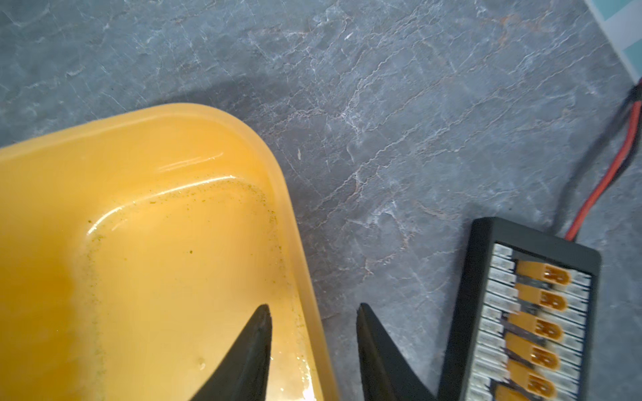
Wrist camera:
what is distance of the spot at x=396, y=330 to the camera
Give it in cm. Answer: 14.7 cm
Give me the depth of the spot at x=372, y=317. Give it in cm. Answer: 8.4 cm
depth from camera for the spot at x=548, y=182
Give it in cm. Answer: 16.2 cm
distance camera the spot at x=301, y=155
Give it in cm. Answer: 16.6 cm
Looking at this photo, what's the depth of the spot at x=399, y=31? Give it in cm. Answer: 18.3 cm
